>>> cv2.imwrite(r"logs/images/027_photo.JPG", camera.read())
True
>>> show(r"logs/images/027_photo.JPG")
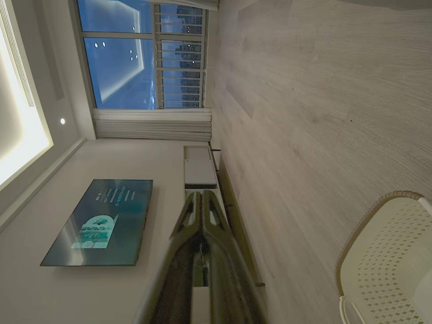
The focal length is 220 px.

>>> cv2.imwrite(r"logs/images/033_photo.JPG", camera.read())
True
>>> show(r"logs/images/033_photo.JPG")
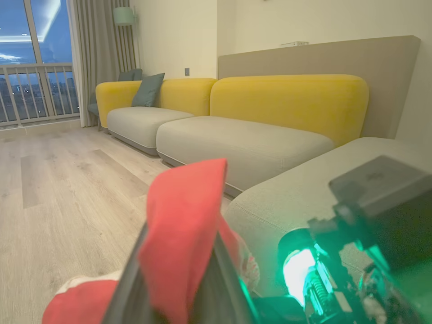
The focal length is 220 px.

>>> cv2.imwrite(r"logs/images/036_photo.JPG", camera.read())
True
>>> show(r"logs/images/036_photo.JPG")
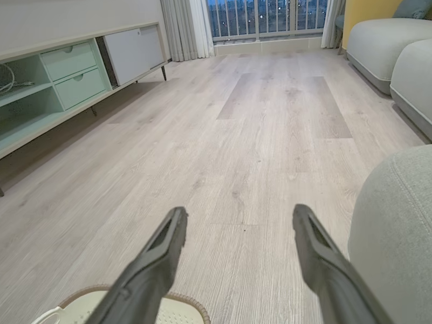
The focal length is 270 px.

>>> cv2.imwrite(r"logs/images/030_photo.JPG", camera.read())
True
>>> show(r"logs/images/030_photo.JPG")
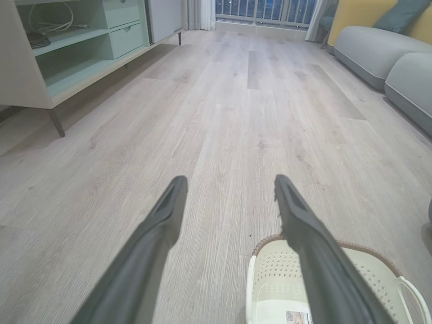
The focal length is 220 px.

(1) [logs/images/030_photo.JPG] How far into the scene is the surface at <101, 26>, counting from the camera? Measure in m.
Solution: roughly 1.12 metres
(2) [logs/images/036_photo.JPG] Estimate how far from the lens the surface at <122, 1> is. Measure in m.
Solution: roughly 2.58 metres
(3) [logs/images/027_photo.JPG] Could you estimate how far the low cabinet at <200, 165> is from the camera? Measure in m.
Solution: roughly 2.44 metres
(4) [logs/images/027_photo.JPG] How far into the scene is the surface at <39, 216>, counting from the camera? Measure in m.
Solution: roughly 2.11 metres
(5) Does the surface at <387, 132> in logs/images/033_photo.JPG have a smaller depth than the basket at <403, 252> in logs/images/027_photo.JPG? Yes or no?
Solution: no
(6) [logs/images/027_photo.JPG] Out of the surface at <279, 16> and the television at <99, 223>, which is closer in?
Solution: the surface at <279, 16>
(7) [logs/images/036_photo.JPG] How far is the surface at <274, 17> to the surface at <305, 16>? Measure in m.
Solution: roughly 0.42 metres
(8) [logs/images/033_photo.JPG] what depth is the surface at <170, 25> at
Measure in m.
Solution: roughly 2.71 metres
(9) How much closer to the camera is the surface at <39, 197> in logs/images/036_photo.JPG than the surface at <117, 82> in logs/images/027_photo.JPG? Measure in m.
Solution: 2.61 metres
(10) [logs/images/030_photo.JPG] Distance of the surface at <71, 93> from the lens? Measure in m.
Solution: roughly 0.96 metres
